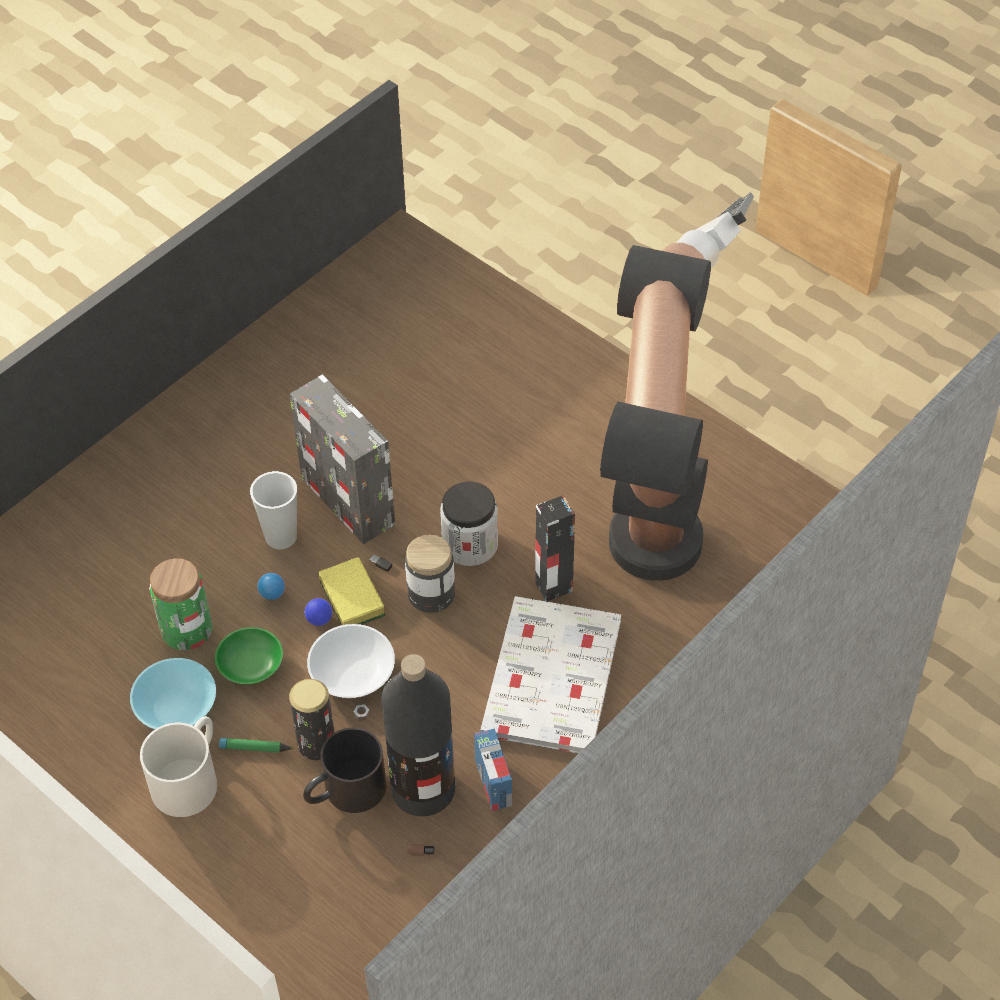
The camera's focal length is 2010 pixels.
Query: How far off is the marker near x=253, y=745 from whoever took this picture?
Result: Roughly 2.79 metres from the viewpoint.
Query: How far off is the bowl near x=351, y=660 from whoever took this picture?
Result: Roughly 2.88 metres from the viewpoint.
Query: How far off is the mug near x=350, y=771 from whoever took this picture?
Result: Roughly 2.77 metres from the viewpoint.
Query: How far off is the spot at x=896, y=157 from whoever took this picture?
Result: Roughly 4.46 metres from the viewpoint.
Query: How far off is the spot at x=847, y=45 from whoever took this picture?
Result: Roughly 4.69 metres from the viewpoint.
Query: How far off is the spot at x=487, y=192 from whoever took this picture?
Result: Roughly 4.41 metres from the viewpoint.
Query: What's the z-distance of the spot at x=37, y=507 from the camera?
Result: Roughly 3.06 metres.
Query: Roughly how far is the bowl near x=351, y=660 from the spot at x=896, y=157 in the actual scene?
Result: Straight line: 2.16 metres.
